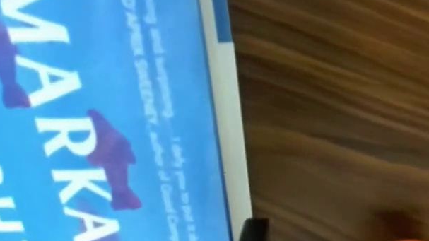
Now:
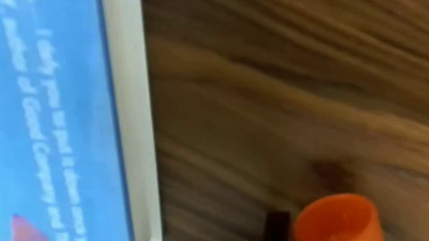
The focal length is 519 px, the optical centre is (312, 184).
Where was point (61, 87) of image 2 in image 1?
[186, 175]
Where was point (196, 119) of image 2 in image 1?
[284, 183]
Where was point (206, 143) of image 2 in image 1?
[292, 201]
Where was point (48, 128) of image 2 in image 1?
[177, 205]
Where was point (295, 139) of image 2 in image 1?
[366, 195]
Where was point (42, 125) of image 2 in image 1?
[174, 202]
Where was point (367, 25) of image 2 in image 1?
[422, 102]
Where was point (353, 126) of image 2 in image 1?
[416, 183]
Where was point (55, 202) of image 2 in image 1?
out of view
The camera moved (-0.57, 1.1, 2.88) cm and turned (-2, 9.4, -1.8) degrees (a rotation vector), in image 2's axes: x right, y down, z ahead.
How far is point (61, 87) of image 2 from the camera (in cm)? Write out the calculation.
In image 1: (186, 175)
Lens distortion: small
Without the rotation = (186, 175) rotated by (2, -9.4, 1.8) degrees = (92, 150)
Shift in y = 150 - 87 = 63 px
Pixels from centre = 150 - 184 = -34 px
Depth = (focal length * move down - pixels from centre * move ahead) / shift = (519 * 1.1 - (-34) * 2.88) / 63 = (570.9 - (-97.92)) / 63 = 668.82 / 63 = 10.6 cm
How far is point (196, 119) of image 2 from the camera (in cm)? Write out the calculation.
In image 1: (284, 183)
Lens distortion: small
Without the rotation = (284, 183) rotated by (2, -9.4, 1.8) degrees = (197, 162)
Shift in y = 162 - 119 = 43 px
Pixels from centre = 162 - 184 = -22 px
Depth = (focal length * move down - pixels from centre * move ahead) / shift = (519 * 1.1 - (-22) * 2.88) / 43 = (570.9 - (-63.36)) / 43 = 634.26 / 43 = 14.8 cm
